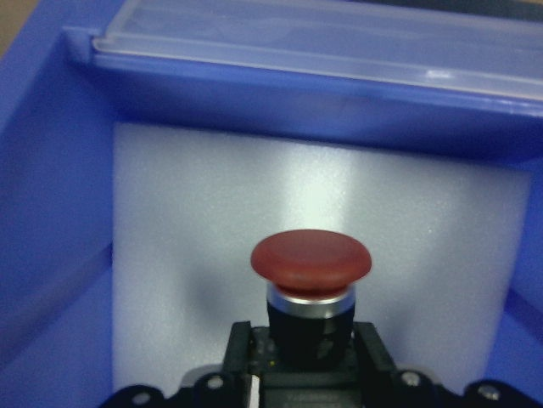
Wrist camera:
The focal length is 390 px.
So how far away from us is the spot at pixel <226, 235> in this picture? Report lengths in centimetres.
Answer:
approx. 17 centimetres
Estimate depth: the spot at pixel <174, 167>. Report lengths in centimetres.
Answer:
approx. 17 centimetres
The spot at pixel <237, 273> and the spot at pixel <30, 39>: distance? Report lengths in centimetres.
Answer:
approx. 12 centimetres
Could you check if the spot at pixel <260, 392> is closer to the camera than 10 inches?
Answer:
yes
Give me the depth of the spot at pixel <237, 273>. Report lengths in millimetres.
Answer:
approx. 179 millimetres
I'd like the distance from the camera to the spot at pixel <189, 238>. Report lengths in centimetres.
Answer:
approx. 17 centimetres
